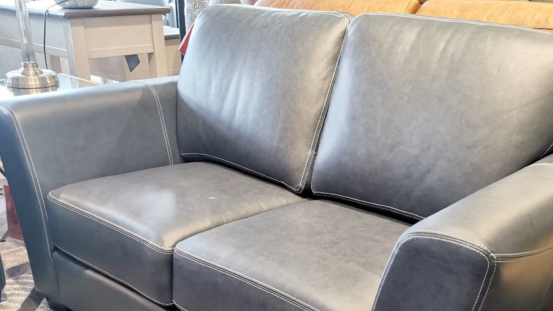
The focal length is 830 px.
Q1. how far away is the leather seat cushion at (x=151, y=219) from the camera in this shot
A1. Approx. 1.73 m

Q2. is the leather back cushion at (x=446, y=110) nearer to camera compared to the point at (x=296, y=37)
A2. Yes

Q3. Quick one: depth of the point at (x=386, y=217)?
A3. Approx. 1.81 m

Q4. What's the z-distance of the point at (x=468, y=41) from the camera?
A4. Approx. 1.66 m

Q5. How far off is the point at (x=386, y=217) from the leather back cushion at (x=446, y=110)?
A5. Approx. 0.28 m

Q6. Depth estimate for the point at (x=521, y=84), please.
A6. Approx. 1.59 m

